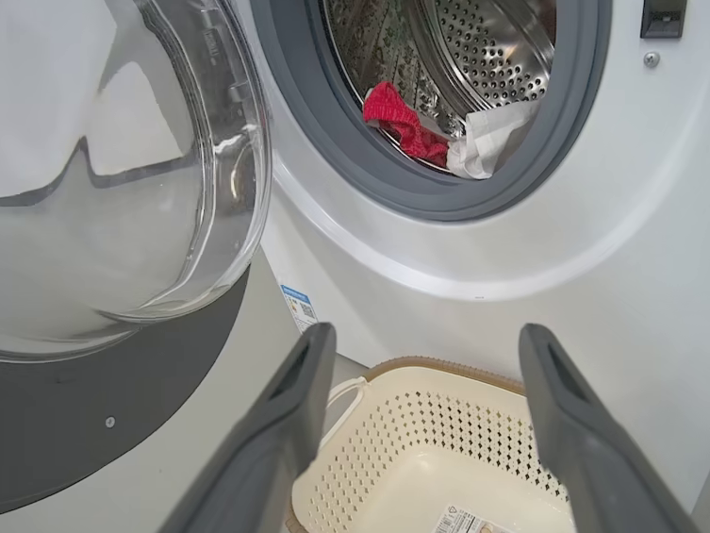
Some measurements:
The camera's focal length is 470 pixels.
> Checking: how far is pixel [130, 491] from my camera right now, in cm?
roughly 62.9 cm
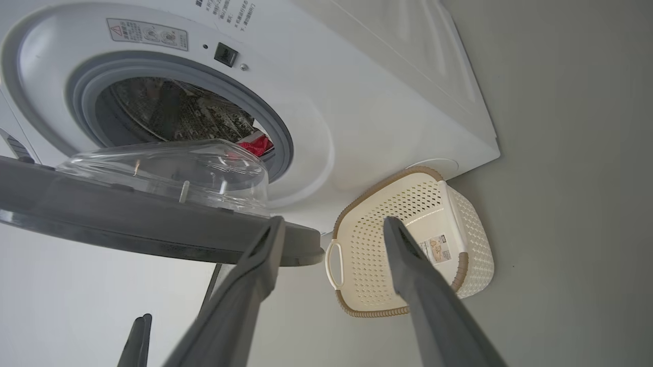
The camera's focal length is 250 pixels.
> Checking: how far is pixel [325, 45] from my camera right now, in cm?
roughly 24.5 cm
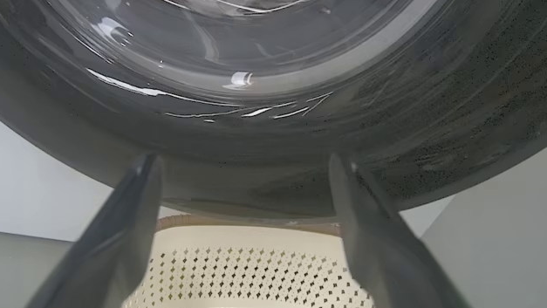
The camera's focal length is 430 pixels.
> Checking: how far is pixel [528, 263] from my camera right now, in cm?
roughly 69.1 cm
